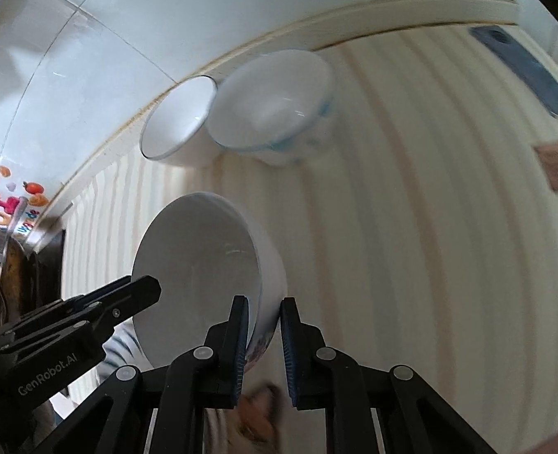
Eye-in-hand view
Is the camera more than 6 cm away from the plain white bowl located at (195, 276)? True or false? If it isn't there, say "n/a".
True
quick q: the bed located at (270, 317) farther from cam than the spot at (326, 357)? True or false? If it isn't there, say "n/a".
n/a
